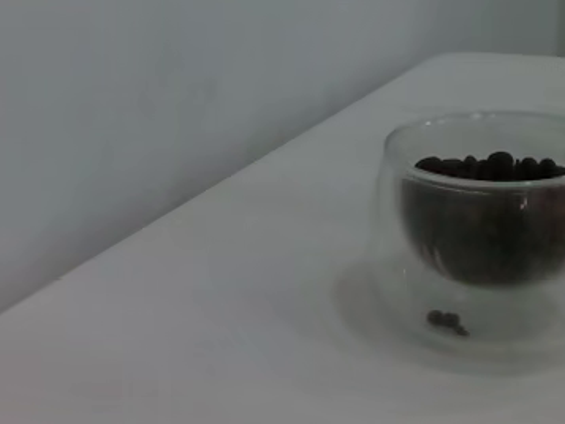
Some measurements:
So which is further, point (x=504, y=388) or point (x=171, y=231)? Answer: point (x=171, y=231)
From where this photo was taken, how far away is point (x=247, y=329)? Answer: 44.3 cm
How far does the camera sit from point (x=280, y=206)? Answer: 56.2 cm
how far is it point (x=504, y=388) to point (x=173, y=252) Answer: 19.1 cm
